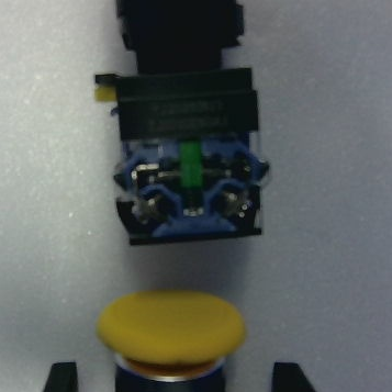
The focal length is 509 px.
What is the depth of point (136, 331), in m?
0.128
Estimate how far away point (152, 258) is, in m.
0.153
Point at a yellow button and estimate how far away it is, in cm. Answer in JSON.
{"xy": [169, 329], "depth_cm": 12.7}
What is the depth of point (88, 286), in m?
0.154
